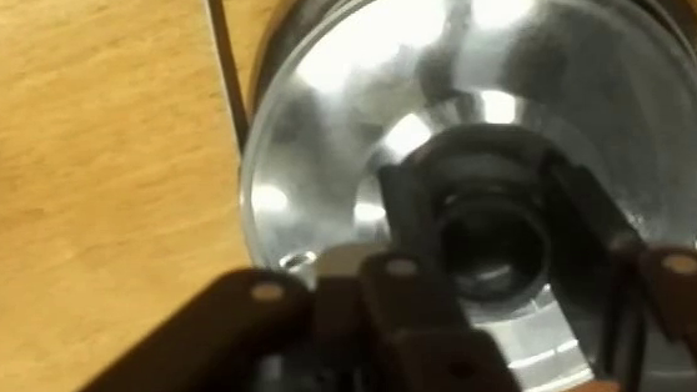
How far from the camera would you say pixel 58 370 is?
321mm

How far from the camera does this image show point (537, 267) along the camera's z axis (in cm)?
16.3

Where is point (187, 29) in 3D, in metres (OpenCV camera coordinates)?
(-0.047, -0.049, 0.267)

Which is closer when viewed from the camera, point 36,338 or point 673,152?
point 673,152

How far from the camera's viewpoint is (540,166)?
0.555 ft

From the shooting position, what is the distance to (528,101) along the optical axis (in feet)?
0.57

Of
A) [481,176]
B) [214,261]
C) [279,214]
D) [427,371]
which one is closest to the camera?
[427,371]

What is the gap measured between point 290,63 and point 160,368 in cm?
8.4

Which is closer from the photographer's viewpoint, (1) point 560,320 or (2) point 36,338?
(1) point 560,320

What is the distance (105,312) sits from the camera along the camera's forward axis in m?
0.31

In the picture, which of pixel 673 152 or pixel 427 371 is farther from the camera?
pixel 673 152

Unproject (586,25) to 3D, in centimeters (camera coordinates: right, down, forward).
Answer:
(4.4, -3.2, 16.8)

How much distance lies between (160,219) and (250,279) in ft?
0.59

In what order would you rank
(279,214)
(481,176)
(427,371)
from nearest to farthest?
(427,371)
(481,176)
(279,214)

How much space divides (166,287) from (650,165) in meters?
0.18

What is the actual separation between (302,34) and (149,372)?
0.09m

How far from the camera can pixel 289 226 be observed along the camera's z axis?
0.19 meters

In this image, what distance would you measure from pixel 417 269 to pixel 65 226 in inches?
7.76

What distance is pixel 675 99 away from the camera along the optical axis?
175 millimetres

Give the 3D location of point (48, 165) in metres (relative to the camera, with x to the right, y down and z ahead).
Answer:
(-0.095, -0.010, 0.288)

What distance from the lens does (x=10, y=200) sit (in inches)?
11.60

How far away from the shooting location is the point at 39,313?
0.31 meters

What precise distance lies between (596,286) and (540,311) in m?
0.04
